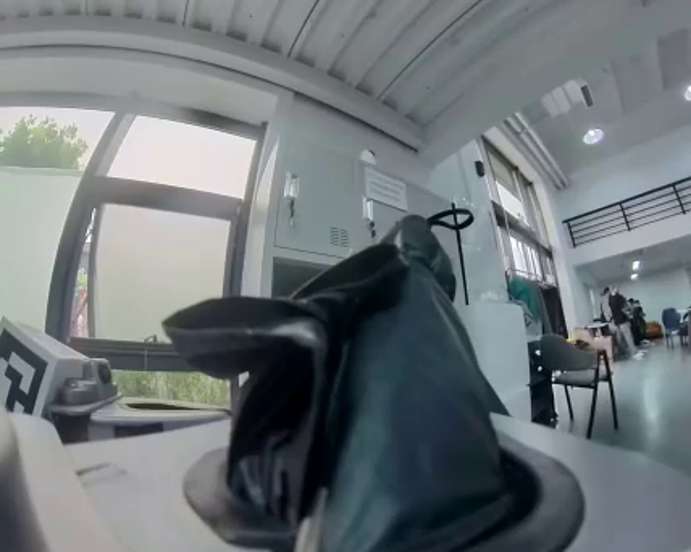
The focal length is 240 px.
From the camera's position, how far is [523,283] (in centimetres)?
203.9

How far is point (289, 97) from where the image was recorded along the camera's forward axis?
1.399m

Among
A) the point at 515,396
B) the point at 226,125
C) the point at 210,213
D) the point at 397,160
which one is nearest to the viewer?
the point at 515,396

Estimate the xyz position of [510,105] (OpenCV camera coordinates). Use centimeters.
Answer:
(109.4, -120.5, 125.4)

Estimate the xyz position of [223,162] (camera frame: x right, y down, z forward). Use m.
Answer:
(-0.784, -0.715, 1.429)

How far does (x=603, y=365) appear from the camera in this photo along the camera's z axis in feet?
3.467

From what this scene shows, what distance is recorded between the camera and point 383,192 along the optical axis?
965mm

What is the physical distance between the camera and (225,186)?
55.09 inches

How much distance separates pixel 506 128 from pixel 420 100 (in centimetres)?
340.9

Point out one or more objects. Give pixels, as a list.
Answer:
- umbrella (381, 407)

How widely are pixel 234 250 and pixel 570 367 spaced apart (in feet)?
7.590

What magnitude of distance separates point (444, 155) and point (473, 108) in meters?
0.486

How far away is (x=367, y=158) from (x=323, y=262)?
53.7 cm

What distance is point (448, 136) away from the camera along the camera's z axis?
170.4cm

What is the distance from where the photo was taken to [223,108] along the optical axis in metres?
1.393

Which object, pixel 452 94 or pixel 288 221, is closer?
pixel 288 221

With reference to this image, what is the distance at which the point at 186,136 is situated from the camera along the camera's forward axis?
1.340 metres

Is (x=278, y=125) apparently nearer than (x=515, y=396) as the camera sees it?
No
